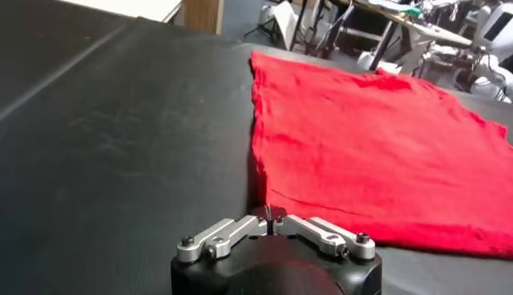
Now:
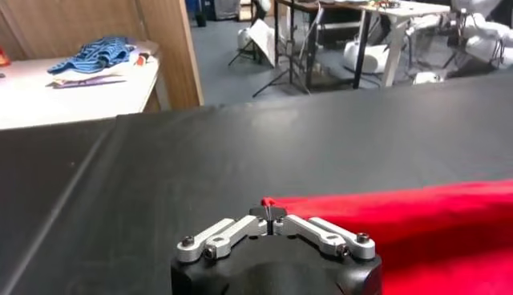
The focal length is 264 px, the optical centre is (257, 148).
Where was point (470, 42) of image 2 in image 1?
[478, 81]
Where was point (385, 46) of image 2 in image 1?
[397, 65]
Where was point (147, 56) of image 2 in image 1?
out of view
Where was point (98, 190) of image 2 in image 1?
[109, 66]
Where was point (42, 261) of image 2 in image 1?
[44, 101]
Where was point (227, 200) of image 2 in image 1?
[235, 111]
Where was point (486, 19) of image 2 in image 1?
[499, 64]
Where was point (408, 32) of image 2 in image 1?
[425, 56]
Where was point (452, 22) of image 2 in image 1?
[469, 56]
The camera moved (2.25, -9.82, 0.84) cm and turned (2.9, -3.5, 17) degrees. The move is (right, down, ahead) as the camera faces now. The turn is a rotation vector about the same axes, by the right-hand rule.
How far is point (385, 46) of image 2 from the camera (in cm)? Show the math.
Same point in image 1: (397, 65)
Lens distortion: small
Without the rotation = (397, 65) rotated by (-2.9, 3.5, -17) degrees = (386, 37)
Disparity in y = 37 − 46 = -9 px, too small to triangulate
Depth ≈ 266.3 cm
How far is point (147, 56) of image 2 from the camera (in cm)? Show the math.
Same point in image 1: out of view, so can't triangulate
Depth ≈ 91.1 cm
